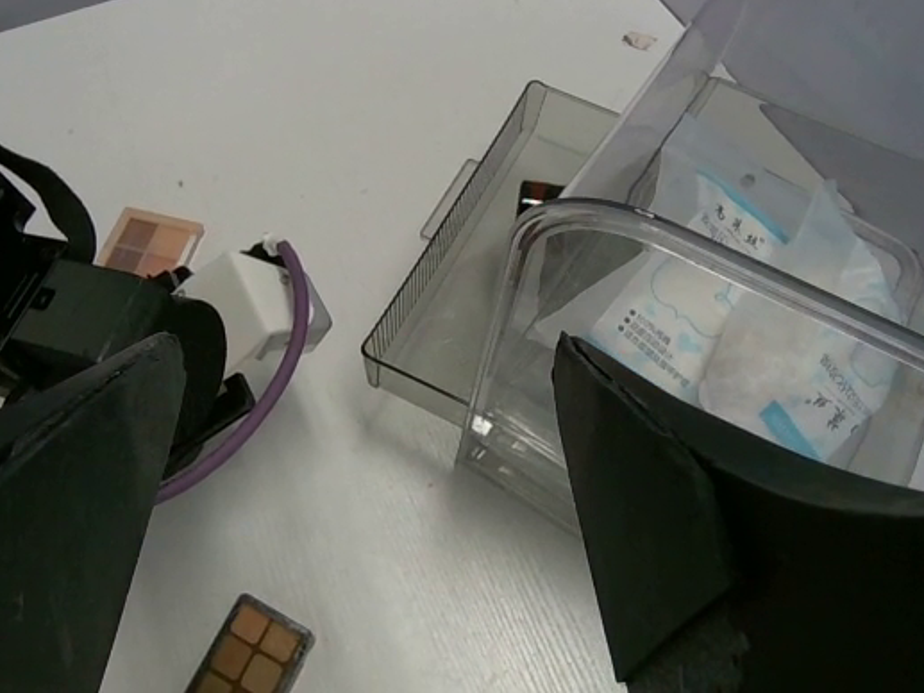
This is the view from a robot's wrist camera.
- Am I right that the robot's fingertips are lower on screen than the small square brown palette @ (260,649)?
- no
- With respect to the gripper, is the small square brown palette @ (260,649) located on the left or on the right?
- left
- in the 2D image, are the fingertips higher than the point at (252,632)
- yes
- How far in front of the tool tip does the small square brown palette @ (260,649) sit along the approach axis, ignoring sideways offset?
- 5 millimeters
